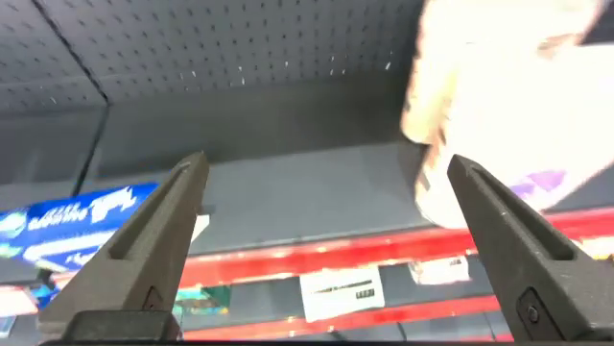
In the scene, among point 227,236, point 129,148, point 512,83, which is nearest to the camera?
point 512,83

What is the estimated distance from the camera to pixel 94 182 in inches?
17.32

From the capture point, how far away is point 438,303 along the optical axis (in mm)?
707

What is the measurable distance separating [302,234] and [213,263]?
4.31 inches

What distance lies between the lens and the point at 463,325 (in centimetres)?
102.1

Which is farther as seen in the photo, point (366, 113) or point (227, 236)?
point (366, 113)

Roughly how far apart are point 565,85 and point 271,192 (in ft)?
1.030

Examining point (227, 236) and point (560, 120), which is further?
point (227, 236)

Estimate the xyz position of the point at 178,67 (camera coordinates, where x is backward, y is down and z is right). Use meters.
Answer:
(-0.490, -0.170, -0.199)

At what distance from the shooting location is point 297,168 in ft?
1.439

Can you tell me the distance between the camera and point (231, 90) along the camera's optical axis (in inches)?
20.93

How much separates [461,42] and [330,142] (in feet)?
0.668

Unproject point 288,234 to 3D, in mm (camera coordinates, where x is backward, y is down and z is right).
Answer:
(-380, 67, -23)

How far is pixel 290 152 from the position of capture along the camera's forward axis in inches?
17.97

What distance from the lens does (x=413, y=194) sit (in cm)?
40.7

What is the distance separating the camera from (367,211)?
39.5cm

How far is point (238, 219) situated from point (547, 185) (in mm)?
338
